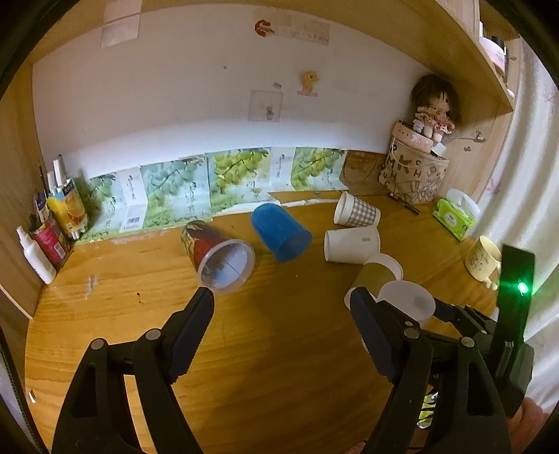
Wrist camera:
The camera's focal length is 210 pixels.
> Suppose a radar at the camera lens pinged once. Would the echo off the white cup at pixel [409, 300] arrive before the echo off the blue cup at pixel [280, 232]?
yes
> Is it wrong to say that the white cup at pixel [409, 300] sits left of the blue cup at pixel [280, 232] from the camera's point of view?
yes
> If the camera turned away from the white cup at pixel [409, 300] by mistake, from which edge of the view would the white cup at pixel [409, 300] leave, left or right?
right
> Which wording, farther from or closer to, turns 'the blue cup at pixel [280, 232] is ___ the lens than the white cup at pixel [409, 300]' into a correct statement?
farther from
